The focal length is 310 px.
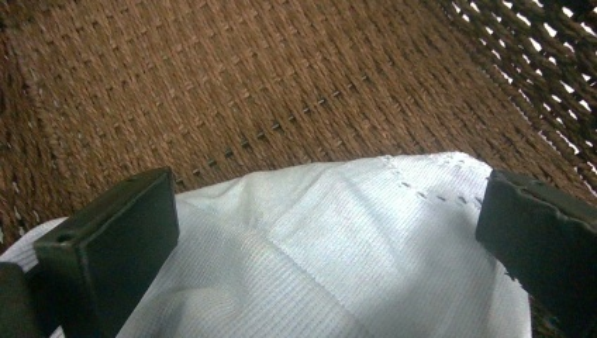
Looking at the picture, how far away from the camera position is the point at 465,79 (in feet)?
0.613

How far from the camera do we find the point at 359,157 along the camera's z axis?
17.4 cm

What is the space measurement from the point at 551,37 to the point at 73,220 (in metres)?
0.205

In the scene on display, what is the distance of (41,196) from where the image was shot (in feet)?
0.477

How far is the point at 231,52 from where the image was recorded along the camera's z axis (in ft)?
0.637

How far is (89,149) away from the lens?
176 millimetres

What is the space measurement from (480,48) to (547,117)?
0.055 metres

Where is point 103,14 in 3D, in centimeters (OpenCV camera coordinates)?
(-12.9, -10.3, 20.1)

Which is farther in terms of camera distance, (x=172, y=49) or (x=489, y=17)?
(x=172, y=49)

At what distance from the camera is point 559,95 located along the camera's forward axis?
6.27 inches

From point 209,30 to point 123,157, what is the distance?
0.097 meters

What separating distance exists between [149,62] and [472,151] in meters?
0.203

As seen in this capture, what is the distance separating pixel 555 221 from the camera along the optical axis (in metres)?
0.066

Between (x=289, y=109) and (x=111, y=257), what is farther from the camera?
(x=289, y=109)

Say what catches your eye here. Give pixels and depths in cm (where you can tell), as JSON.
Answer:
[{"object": "wicker floor", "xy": [247, 92], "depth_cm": 18.6}, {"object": "cloth", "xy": [331, 247]}]

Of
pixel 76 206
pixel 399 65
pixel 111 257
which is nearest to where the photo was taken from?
pixel 111 257

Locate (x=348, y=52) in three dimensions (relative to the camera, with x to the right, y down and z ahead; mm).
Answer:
(32, -74, 193)

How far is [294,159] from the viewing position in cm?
17.5
